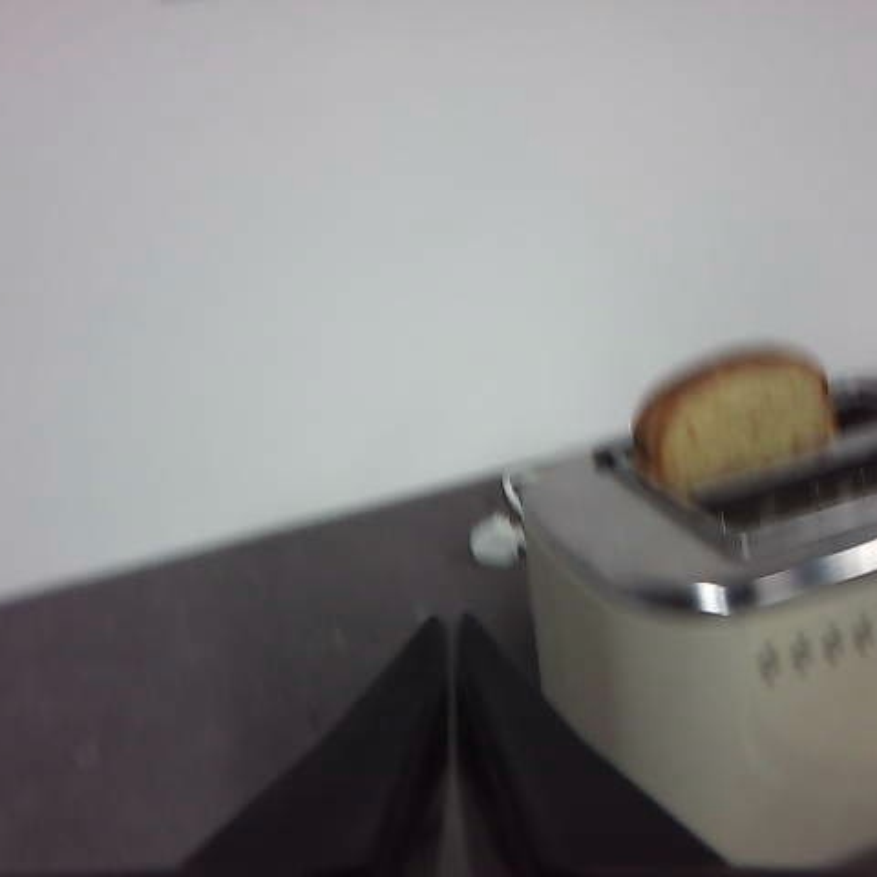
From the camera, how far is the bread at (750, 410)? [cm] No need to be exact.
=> The bread at (750, 410) lies at roughly 40 cm from the camera.
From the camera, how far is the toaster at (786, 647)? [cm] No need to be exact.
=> The toaster at (786, 647) lies at roughly 31 cm from the camera.
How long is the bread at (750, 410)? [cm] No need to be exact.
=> The length of the bread at (750, 410) is about 10 cm.
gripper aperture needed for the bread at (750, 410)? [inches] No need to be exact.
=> The breadth of the bread at (750, 410) is about 2 in.
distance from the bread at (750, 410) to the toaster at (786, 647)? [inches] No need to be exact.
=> From the bread at (750, 410) to the toaster at (786, 647) it is 5 in.
